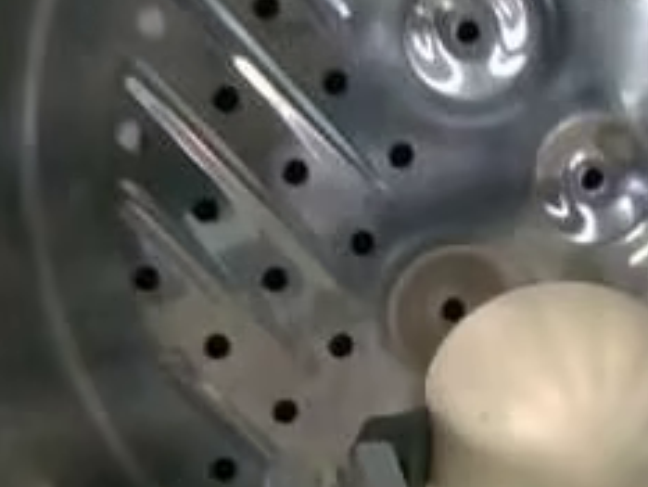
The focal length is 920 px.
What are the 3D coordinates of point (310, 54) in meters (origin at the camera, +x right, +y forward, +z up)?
(-0.003, 0.241, 0.048)

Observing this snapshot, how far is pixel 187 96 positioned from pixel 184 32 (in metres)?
0.016

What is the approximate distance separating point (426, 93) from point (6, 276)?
0.353 feet

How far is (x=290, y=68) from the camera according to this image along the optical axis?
24.2cm

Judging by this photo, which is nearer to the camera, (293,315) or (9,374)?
(9,374)

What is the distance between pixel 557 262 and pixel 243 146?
0.295ft

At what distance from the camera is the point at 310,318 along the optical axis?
253mm

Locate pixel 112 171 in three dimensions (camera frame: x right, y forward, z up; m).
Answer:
(-0.050, 0.243, 0.018)

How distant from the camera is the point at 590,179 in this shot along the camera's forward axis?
24.9 cm

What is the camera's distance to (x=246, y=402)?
0.841 ft

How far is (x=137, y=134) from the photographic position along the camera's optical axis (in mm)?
244

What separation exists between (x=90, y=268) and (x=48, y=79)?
47 mm

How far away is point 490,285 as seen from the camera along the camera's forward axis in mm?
252

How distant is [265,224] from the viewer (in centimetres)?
24.9

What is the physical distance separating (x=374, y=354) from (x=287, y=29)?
8.9cm

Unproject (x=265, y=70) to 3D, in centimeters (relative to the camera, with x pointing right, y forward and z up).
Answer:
(-1.4, 24.2, 4.4)

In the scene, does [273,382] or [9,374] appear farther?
[273,382]

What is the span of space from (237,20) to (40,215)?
66mm

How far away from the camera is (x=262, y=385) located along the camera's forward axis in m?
0.256

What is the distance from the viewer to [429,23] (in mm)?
239
